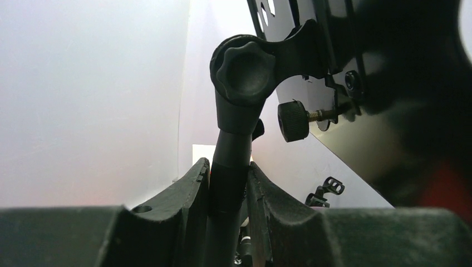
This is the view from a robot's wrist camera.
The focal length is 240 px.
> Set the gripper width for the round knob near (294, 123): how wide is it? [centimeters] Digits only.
1.7
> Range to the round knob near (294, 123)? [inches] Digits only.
5.7
